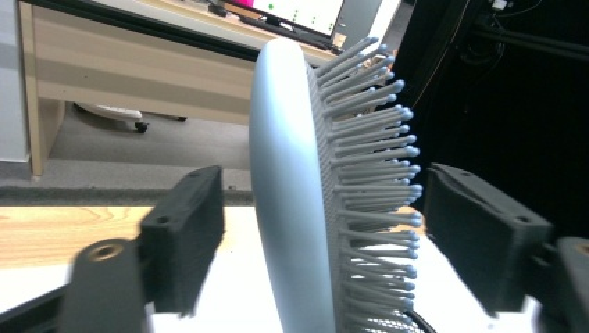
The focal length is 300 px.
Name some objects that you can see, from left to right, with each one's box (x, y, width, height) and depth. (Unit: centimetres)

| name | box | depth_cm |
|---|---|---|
| beige desk | [0, 207, 538, 126] | 25.9 |
| beige desk | [21, 0, 255, 176] | 101.2 |
| office chair | [74, 103, 114, 30] | 159.7 |
| black keyboard | [240, 15, 89, 35] | 146.9 |

